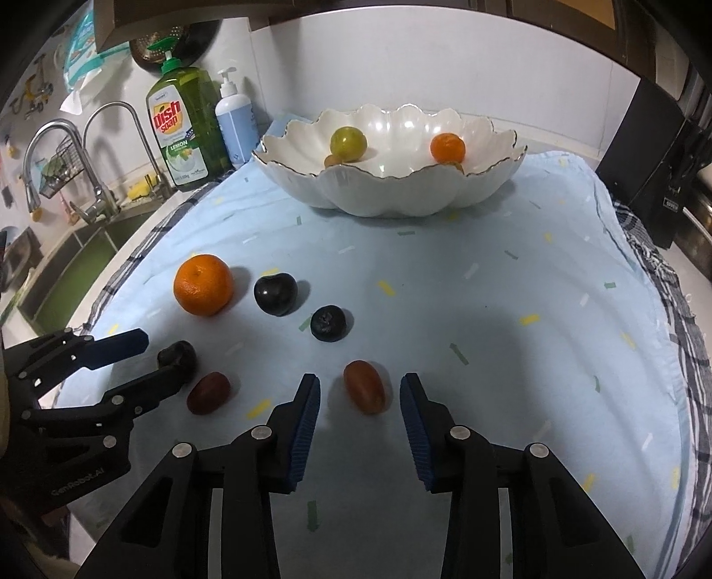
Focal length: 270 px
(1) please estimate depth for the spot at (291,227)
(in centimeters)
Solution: The depth is 24.0 centimeters.
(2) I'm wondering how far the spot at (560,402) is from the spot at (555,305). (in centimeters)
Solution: The distance is about 7.3 centimeters.
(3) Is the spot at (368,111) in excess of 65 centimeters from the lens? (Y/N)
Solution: N
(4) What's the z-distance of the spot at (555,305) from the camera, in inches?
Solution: The spot at (555,305) sits about 6.2 inches away.
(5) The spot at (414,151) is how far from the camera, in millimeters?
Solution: I'd say 326 millimeters.
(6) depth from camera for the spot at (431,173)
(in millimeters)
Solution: Approximately 154 millimeters.
